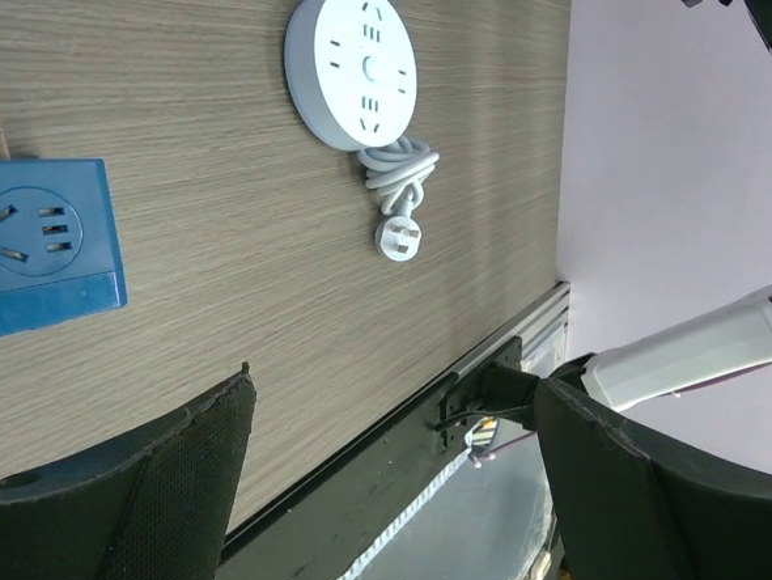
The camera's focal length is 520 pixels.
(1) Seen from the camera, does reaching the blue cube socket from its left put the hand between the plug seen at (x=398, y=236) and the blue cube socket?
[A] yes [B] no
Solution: [B] no
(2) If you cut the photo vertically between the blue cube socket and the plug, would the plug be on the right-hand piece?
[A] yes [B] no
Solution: [A] yes
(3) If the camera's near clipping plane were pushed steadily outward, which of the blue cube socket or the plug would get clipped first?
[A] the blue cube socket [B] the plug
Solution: [A] the blue cube socket
